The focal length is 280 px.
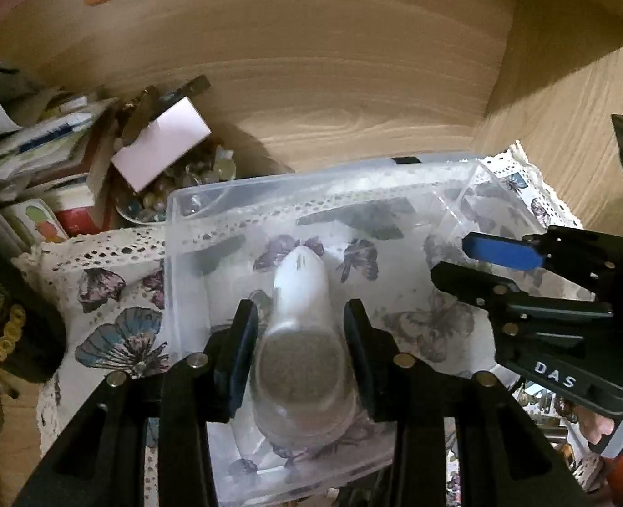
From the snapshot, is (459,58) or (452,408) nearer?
(452,408)

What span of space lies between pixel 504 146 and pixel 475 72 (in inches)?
5.02

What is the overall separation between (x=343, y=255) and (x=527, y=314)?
0.495 feet

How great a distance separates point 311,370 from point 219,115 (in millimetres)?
241

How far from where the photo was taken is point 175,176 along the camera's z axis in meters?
0.190

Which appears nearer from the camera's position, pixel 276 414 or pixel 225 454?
pixel 276 414

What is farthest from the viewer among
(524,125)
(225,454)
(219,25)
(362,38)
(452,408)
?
(524,125)

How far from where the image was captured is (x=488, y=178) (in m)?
0.205

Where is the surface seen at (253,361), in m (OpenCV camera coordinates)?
(-0.020, 0.038, 0.092)

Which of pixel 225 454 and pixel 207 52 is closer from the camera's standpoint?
pixel 225 454

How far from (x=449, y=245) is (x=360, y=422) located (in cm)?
18.0

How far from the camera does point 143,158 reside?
0.162 metres

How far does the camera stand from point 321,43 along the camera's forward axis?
8.39 inches

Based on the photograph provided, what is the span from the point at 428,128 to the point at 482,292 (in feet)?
1.018

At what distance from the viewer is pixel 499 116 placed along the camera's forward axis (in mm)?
332

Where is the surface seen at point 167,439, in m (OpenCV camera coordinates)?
(-0.032, 0.043, 0.047)

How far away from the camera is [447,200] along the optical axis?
0.289 metres

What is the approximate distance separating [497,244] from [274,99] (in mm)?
233

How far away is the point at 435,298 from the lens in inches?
8.16

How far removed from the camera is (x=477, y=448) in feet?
0.160

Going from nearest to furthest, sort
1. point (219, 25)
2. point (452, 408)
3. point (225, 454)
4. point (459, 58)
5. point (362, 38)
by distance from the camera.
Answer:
point (452, 408)
point (225, 454)
point (219, 25)
point (362, 38)
point (459, 58)

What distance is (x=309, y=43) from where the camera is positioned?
20.9cm

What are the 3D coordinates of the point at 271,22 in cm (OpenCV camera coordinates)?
(-3.3, -20.0, 18.1)
